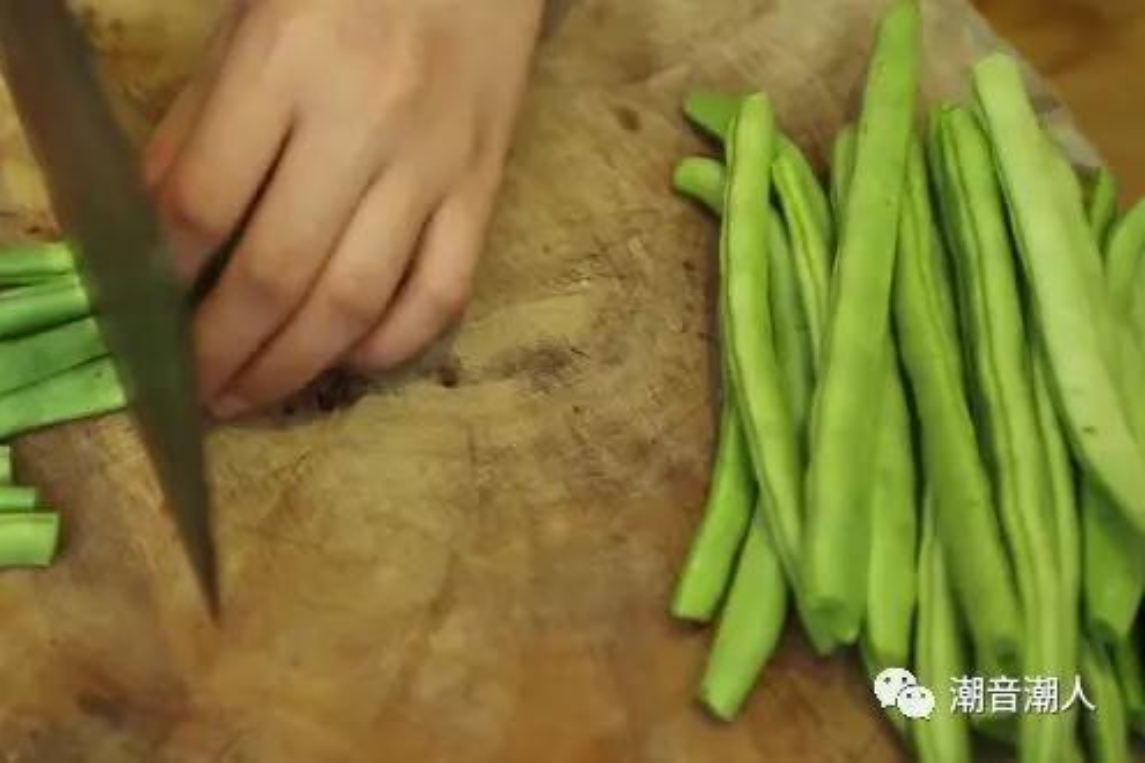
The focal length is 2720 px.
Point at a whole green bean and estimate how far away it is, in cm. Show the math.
Pixel: (954, 433)
Edges: (912, 156), (1000, 669)
Apparent span = √((1000 − 912)² + (669 − 156)²) = 520 px
Real span ≈ 14.0 cm
Distance = focal length × real span / apparent span = 2720 × 14.0 / 520 = 73.2 cm
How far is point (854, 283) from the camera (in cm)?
75.6
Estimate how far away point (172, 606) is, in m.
0.73
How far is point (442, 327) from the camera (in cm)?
78.0
